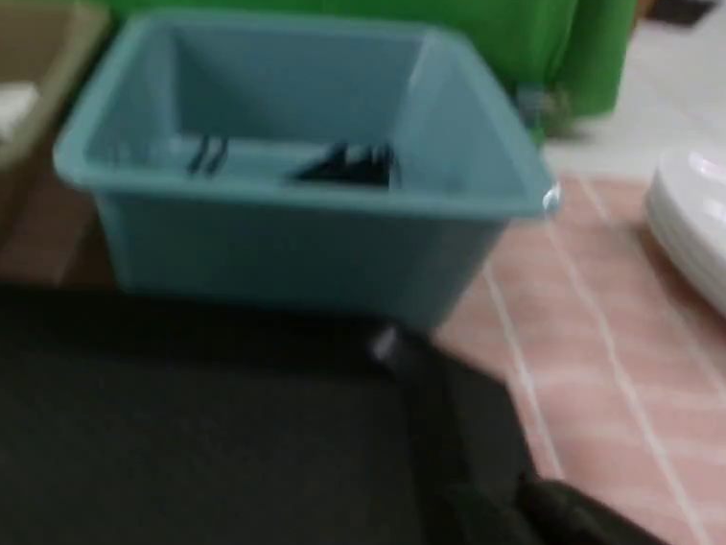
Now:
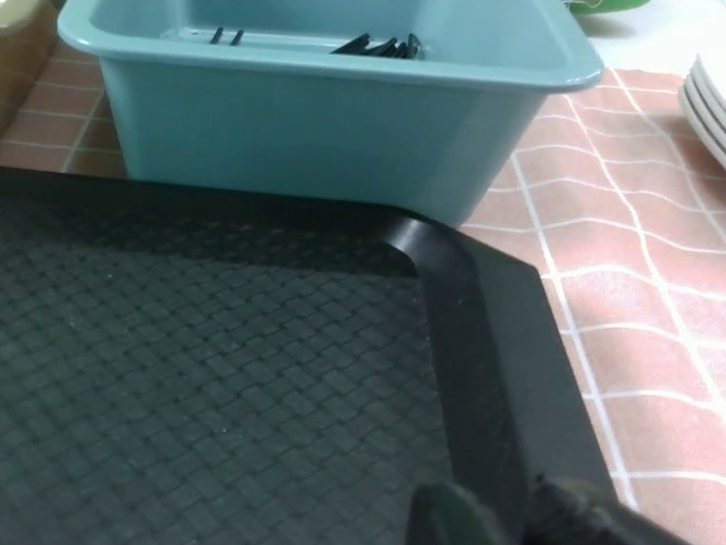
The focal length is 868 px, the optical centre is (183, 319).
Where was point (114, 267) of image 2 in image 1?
[105, 374]
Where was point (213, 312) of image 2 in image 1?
[200, 418]
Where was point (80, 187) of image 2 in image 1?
[73, 301]
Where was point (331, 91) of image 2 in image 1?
[307, 211]
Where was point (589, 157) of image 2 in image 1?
[556, 265]
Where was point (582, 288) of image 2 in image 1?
[552, 392]
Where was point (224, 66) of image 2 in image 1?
[208, 189]
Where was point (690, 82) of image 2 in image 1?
[651, 194]
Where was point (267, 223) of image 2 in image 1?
[251, 330]
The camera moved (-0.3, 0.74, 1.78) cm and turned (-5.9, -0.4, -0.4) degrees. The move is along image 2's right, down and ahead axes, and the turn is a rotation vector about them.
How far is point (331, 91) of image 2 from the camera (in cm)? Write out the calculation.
In image 1: (307, 211)
Lens distortion: small
Corrected for the turn = (307, 211) rotated by (5.9, 0.4, 0.4) degrees = (317, 119)
Parallax in y = 119 − 91 = 28 px
Pixels from centre = 119 − 319 = -200 px
Depth = (focal length × move down − pixels from centre × move ahead) / parallax = (868 × 0.74 − (-200) × 1.78) / 28 = (642.32 − (-356)) / 28 = 998.32 / 28 = 35.7 cm
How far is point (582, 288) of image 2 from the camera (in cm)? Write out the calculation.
In image 1: (552, 392)
Lens distortion: small
Corrected for the turn = (552, 392) rotated by (5.9, 0.4, 0.4) degrees = (558, 305)
Parallax in x = 558 − 582 = -24 px
Pixels from centre = 558 − 183 = 375 px
Depth = (focal length × move right − pixels from centre × move ahead) / parallax = (868 × (-0.3) − 375 × 1.78) / (-24) = (-260.4 − 667.5) / (-24) = -927.9 / (-24) = 38.7 cm
